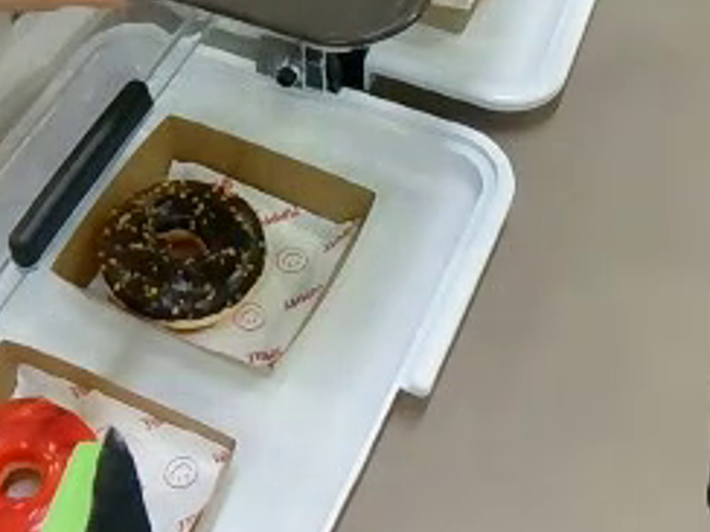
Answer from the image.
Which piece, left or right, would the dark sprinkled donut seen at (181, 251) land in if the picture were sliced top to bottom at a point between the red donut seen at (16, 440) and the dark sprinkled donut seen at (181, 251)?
right
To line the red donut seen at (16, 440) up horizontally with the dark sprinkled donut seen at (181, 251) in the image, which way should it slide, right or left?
right
